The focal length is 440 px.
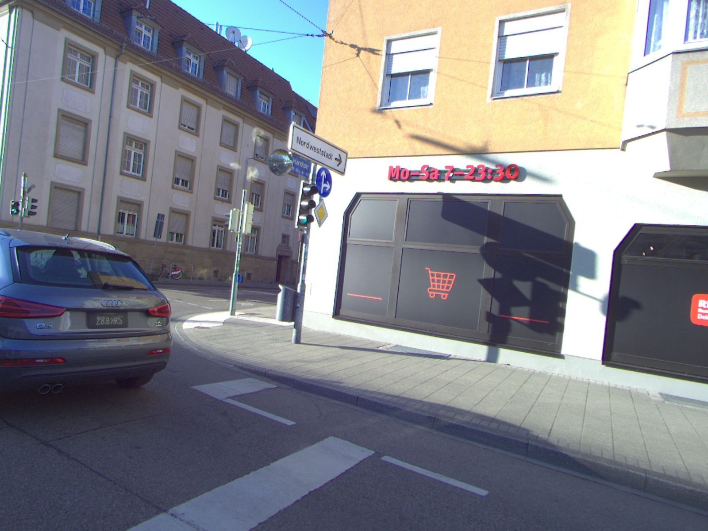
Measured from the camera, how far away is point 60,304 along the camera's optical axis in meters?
3.42

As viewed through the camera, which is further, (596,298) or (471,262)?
(471,262)

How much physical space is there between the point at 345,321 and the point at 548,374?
4.43m

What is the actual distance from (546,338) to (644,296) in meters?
1.73

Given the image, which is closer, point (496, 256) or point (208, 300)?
point (496, 256)

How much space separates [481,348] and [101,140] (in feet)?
72.9

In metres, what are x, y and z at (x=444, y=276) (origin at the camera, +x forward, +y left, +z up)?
(9.38, -1.92, -0.24)

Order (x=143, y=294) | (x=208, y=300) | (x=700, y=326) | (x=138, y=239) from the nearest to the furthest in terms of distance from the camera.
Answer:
1. (x=143, y=294)
2. (x=700, y=326)
3. (x=208, y=300)
4. (x=138, y=239)

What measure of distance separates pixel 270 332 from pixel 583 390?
248 inches

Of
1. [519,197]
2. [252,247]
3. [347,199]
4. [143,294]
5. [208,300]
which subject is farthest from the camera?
[252,247]

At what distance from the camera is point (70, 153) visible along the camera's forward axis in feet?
70.4

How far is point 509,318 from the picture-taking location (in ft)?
28.7

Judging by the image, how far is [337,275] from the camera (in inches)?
416

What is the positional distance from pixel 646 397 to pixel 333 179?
7.57 metres

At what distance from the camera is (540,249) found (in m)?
8.53

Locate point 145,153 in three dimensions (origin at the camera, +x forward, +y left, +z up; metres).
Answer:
(24.78, 11.91, 6.14)

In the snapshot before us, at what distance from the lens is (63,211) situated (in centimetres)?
2134

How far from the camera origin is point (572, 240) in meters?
8.32

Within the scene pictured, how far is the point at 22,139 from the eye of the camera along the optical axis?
19.5 metres

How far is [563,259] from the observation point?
27.3 feet

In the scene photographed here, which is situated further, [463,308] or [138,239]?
[138,239]

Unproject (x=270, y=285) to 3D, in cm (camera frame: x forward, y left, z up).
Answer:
(3419, 659, -155)

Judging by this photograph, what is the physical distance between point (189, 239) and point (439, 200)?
2196cm
